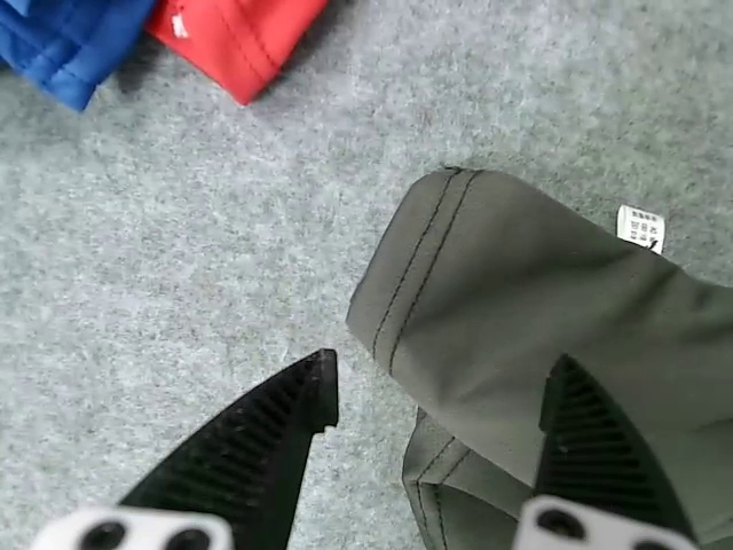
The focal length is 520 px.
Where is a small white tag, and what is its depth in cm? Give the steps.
Pixel: (637, 226)
Edges: (617, 222), (663, 235)
Size in the image = √((663 − 617)² + (235 − 222)²) = 48 px
Real size ≈ 1.5 cm
Distance from the camera = focal length × real size / size in the image = 520 × 1.5 / 48 = 16.2 cm
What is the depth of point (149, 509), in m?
0.078
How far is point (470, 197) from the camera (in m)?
0.163
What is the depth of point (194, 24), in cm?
13.4
